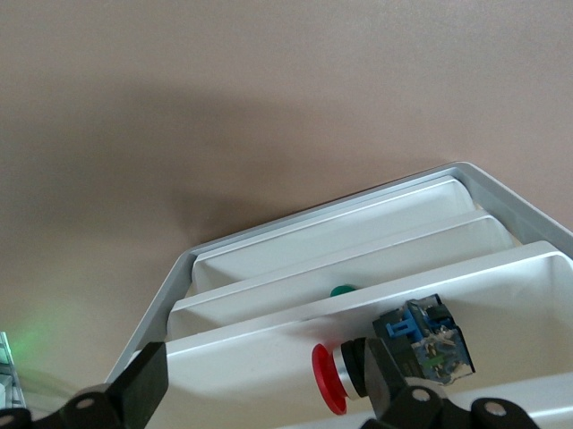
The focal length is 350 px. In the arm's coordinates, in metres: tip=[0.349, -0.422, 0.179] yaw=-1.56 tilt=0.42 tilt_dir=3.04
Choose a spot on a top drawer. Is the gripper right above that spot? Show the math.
Top drawer: at (269, 343)
Spot straight below the gripper: (287, 190)
Error right in the picture ≈ -0.002 m
Error up in the picture ≈ -0.024 m
Picture right, in the arm's axes = (cos(yaw), sin(yaw)) = (cos(-1.56), sin(-1.56)) = (0.011, -1.000)
Picture up, in the arm's axes = (-sin(yaw), cos(yaw)) = (1.000, 0.011)
Move = error right × picture right + error up × picture up = -0.002 × (0.011, -1.000) + (-0.024) × (1.000, 0.011) = (-0.024, 0.002) m
Target = tip + move = (0.349, -0.422) + (-0.024, 0.002) = (0.325, -0.420) m
Distance to move = √((-0.024)² + 0.002²) = 0.024 m
Lined up (within 0.02 m)? 0.024 ≥ 0.02, so no
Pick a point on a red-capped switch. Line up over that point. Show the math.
Red-capped switch: at (333, 380)
Spot straight below the gripper: (287, 190)
Error right in the picture ≈ 0.032 m
Error up in the picture ≈ -0.019 m
Picture right, in the arm's axes = (cos(yaw), sin(yaw)) = (cos(-1.56), sin(-1.56)) = (0.011, -1.000)
Picture up, in the arm's axes = (-sin(yaw), cos(yaw)) = (1.000, 0.011)
Move = error right × picture right + error up × picture up = 0.032 × (0.011, -1.000) + (-0.019) × (1.000, 0.011) = (-0.019, -0.032) m
Target = tip + move = (0.349, -0.422) + (-0.019, -0.032) = (0.330, -0.454) m
Distance to move = √((-0.019)² + (-0.032)²) = 0.037 m
Lined up before the move (within 0.02 m)? 0.037 ≥ 0.02, so no
